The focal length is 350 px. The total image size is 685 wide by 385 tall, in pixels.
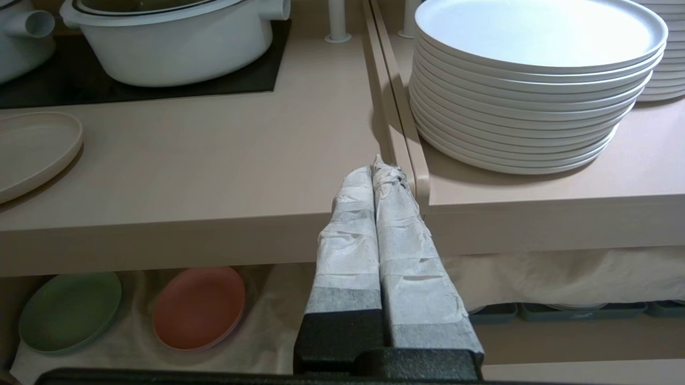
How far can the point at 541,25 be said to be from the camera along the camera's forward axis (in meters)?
0.363

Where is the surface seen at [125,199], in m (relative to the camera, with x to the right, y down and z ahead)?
(-0.242, 0.007, 0.376)

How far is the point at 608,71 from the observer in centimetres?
28.5

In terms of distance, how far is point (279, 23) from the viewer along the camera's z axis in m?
0.742

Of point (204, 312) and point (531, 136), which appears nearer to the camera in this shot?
point (531, 136)

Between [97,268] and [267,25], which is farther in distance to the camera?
[267,25]

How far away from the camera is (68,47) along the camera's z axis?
693 mm

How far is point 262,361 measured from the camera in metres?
0.670

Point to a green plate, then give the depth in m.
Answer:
(69, 313), 0.732 m

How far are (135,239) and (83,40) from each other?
600mm

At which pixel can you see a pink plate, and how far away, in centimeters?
(198, 307), 73.4 centimeters

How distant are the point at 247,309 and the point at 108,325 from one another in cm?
29.6

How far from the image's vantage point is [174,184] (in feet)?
1.274

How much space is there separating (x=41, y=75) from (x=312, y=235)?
63.5 cm

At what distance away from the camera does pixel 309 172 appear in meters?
0.393

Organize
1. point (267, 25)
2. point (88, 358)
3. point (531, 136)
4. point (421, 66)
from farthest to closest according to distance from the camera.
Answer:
point (88, 358), point (267, 25), point (421, 66), point (531, 136)

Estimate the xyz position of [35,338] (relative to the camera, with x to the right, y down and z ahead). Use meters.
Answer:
(-0.626, 0.297, 0.683)

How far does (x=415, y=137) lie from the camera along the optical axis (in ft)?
1.258

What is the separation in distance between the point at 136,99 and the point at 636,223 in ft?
2.283
